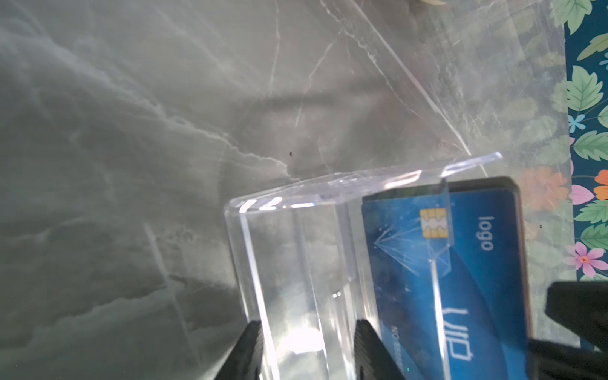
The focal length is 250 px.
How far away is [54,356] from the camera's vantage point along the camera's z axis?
0.076 meters

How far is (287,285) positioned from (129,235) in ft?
0.207

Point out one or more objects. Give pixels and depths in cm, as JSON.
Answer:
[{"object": "blue card", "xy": [471, 296], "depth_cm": 9.1}]

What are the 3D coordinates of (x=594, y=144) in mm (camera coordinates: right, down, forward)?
(540, -79, 448)

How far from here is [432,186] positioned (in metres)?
0.093

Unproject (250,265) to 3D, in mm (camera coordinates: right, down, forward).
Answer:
(-22, 29, 107)

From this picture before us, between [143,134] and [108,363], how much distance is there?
0.231 ft

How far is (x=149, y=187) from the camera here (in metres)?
0.090

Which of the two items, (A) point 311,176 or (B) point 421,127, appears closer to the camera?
(A) point 311,176

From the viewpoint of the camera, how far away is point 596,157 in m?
0.448

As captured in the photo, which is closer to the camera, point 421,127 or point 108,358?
point 108,358

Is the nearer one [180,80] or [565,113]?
[180,80]

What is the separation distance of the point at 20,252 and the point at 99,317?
0.028 meters

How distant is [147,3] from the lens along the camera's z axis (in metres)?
0.091

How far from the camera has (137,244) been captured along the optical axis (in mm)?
88

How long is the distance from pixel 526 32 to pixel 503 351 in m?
0.415

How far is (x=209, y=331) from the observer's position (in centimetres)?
9.9

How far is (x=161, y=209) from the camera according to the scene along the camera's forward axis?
91mm
